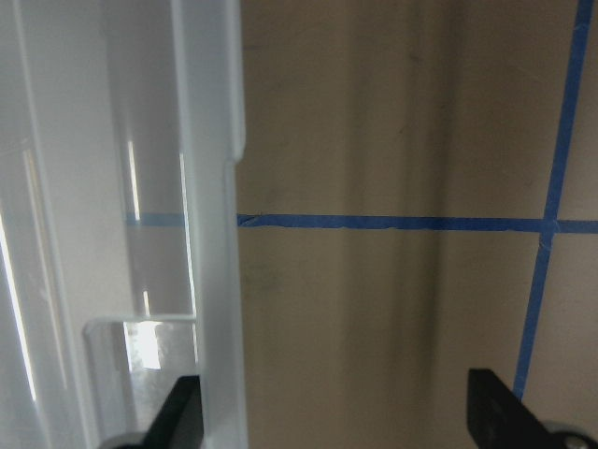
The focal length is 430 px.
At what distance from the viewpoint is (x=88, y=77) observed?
0.296 m

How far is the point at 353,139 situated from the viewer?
1.006ft

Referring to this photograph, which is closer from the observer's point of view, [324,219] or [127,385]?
[324,219]

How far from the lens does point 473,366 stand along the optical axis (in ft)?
1.162

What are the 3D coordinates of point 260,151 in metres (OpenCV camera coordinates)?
(-0.029, -0.052, 0.309)

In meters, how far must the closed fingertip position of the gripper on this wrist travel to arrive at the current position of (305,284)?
0.177

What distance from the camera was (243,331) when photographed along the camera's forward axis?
0.349 meters

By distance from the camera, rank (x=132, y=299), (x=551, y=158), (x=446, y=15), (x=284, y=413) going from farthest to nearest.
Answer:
(x=284, y=413) → (x=132, y=299) → (x=551, y=158) → (x=446, y=15)

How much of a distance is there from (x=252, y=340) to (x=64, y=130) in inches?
8.23

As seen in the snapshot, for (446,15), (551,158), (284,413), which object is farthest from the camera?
(284,413)

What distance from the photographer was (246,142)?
0.308m

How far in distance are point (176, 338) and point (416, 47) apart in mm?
281

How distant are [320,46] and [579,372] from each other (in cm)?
33.0

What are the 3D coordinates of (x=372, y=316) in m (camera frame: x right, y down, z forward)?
(0.056, 0.073, 0.344)

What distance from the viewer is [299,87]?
298 millimetres

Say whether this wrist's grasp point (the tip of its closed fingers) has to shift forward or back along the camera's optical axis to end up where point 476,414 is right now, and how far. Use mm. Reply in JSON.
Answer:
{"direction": "back", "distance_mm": 21}

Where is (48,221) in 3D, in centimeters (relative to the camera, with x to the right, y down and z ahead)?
(-18.9, -0.2, 32.4)

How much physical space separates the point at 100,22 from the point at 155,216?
0.443 ft

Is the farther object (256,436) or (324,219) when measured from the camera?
(256,436)

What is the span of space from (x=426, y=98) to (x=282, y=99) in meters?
0.099

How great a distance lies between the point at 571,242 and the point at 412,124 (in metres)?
0.151

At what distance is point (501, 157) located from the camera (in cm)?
30.8

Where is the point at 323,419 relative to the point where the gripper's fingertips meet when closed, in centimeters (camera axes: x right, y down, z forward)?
(0.8, 10.9, 21.0)

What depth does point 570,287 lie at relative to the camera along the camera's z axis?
0.334 metres

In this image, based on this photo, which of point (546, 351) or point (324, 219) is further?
point (546, 351)

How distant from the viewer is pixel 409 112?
301mm

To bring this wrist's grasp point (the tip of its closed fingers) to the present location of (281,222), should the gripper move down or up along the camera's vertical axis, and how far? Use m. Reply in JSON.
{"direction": "up", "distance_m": 0.059}
